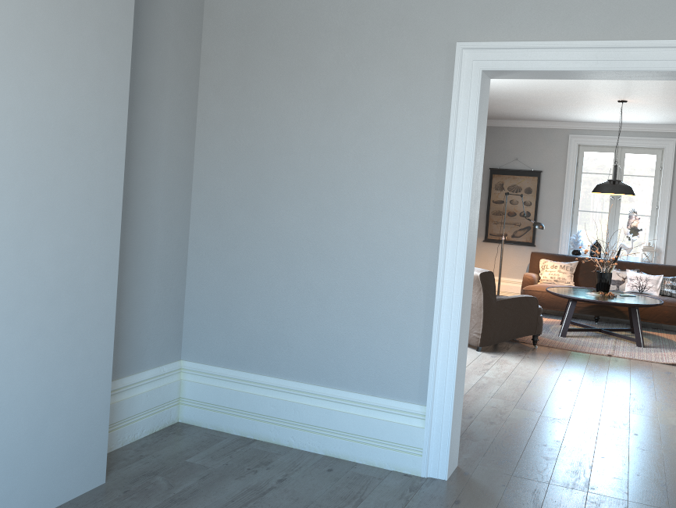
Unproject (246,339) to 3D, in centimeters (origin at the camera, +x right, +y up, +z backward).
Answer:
(-52, -49, -399)

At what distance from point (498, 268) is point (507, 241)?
45cm

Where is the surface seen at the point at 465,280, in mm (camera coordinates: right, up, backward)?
(646, -132, -3489)

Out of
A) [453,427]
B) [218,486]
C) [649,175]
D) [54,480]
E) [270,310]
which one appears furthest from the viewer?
[649,175]

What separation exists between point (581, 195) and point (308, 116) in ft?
24.0

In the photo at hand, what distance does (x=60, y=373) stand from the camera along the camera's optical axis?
115 inches

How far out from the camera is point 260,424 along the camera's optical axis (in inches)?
155

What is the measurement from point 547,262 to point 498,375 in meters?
4.15

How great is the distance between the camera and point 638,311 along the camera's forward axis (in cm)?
755

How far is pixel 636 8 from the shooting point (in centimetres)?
309

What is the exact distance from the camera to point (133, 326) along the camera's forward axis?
3.75 m

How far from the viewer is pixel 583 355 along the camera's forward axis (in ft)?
22.6

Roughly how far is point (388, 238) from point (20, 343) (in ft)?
5.87

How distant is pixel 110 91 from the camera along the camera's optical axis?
3.00 m

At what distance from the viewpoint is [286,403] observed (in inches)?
152

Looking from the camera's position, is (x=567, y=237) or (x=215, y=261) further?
(x=567, y=237)

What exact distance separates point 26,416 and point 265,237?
5.16ft

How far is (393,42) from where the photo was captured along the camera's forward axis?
140 inches

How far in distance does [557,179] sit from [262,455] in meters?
7.71

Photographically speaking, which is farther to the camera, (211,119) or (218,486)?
(211,119)

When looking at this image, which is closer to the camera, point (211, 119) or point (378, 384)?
point (378, 384)

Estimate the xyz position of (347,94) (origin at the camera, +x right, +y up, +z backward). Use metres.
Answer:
(0.05, 0.85, -3.67)

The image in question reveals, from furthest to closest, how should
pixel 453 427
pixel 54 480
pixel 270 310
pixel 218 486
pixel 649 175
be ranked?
pixel 649 175 → pixel 270 310 → pixel 453 427 → pixel 218 486 → pixel 54 480
